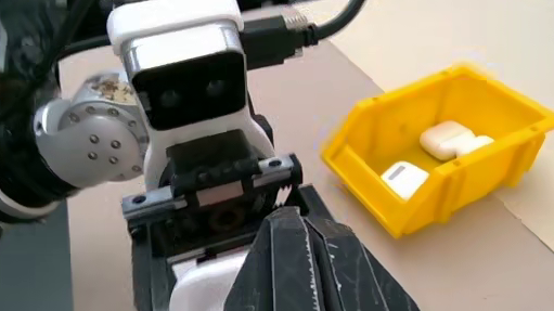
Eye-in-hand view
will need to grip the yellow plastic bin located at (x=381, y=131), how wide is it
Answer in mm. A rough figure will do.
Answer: 124 mm.
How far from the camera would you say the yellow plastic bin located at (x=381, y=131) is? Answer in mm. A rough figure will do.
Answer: 413 mm.
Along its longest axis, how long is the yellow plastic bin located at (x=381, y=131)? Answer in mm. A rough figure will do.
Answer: 182 mm.
